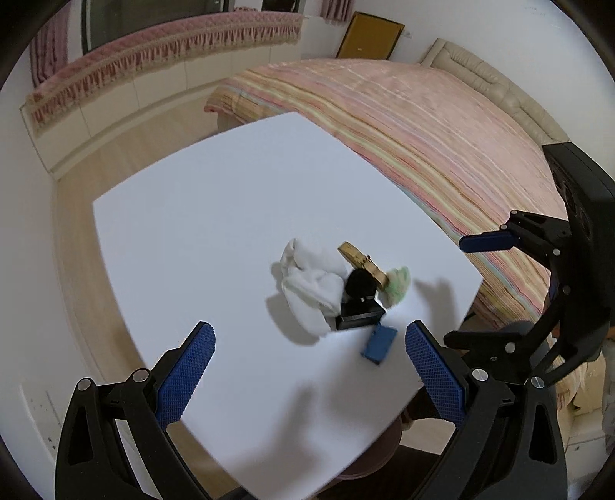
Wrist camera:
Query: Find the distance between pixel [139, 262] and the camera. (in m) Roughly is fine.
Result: 0.19 metres
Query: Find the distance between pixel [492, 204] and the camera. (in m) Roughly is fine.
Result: 0.48 metres
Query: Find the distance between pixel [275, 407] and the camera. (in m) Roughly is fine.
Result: 0.16 metres
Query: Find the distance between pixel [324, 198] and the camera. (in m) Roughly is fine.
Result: 0.26 metres
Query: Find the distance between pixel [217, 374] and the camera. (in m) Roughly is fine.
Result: 0.16 metres
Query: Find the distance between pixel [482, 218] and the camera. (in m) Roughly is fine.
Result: 0.45 metres
